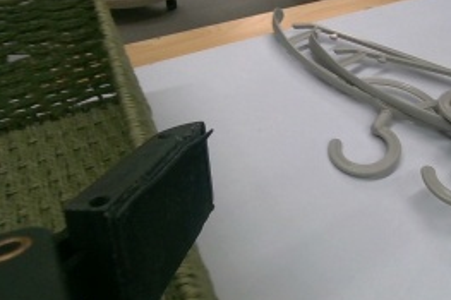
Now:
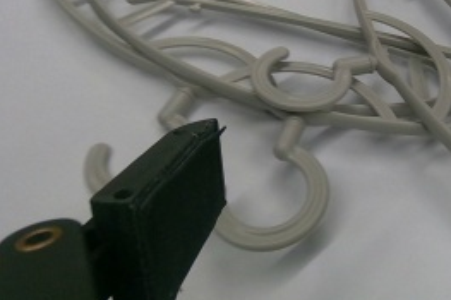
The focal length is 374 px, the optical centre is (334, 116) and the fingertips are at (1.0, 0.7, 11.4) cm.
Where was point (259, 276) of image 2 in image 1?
out of view
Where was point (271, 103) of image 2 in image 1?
out of view
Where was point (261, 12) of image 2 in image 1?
[430, 67]
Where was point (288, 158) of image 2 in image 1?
out of view
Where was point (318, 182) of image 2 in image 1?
out of view
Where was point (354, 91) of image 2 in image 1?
out of view
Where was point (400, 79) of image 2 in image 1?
out of view
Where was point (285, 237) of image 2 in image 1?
out of view
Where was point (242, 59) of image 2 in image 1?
[421, 96]
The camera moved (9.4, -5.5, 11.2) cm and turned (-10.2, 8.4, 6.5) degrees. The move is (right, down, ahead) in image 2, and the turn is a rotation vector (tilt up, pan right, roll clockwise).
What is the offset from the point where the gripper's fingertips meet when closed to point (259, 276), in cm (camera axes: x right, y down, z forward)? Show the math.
Match in image 1: out of view, so can't triangulate
Depth ≈ 18.9 cm
Right of the camera = (x - centre x) * depth / focal length = (259 - 334) * 18.9 / 374 = -3.8 cm
Down from the camera = (y - centre y) * depth / focal length = (276 - 116) * 18.9 / 374 = 8.1 cm
Offset = (right, down, depth) - fingertips = (-3.8, 8.1, 18.9) - (1.0, 0.7, 11.4) = (-4.8, 7.4, 7.5) cm
Is that point where the fingertips would close? no
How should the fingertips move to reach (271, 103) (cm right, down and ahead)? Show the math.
Match in image 1: out of view, so can't triangulate
Depth ≈ 23.2 cm
Right of the camera = (x - centre x) * depth / focal length = (271 - 334) * 23.2 / 374 = -3.9 cm
Down from the camera = (y - centre y) * depth / focal length = (103 - 116) * 23.2 / 374 = -0.8 cm
Offset = (right, down, depth) - fingertips = (-3.9, -0.8, 23.2) - (1.0, 0.7, 11.4) = (-4.9, -1.5, 11.8) cm
Is that point where the fingertips would close? no
